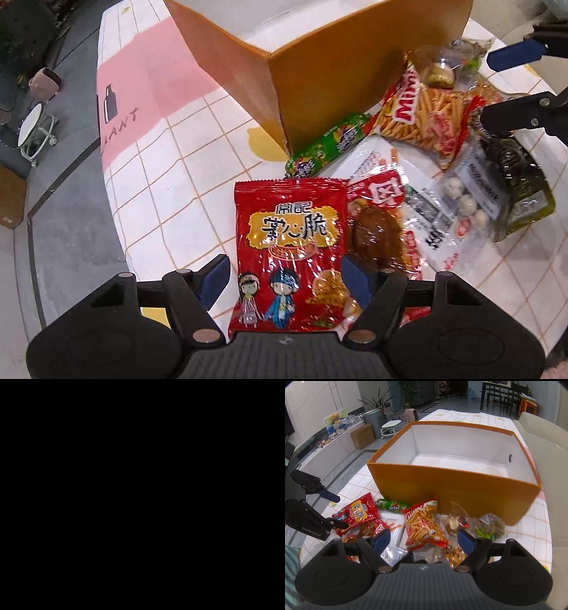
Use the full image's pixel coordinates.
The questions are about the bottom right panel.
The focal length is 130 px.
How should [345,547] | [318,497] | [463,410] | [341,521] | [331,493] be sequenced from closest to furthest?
[345,547] < [341,521] < [331,493] < [318,497] < [463,410]

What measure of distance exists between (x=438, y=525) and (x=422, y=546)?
0.042 meters

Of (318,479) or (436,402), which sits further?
(436,402)

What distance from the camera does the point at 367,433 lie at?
141.1 centimetres

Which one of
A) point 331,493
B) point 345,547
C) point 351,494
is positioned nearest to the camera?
point 345,547

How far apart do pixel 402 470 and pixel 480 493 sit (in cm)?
12.3

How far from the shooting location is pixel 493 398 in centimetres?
283.4

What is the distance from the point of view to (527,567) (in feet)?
0.152

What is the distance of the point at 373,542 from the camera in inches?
3.80

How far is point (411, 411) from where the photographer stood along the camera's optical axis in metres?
1.683

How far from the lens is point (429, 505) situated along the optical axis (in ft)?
0.708

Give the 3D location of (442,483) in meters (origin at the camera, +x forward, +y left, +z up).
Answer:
(0.195, -0.027, 0.024)

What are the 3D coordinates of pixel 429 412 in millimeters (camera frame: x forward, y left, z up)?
(2248, -115, 1771)

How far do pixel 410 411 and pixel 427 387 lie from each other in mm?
1781

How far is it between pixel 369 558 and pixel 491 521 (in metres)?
0.185

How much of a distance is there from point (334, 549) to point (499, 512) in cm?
23.0

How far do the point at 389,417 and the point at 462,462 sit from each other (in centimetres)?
240.8

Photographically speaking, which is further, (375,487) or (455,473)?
(375,487)

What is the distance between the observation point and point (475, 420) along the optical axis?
61.8cm

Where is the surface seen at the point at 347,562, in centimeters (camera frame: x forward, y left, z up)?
(5.5, 4.0, -3.3)

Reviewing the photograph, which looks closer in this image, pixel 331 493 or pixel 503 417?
pixel 331 493

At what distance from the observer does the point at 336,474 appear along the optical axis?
1.190 metres

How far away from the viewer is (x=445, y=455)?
1.273ft
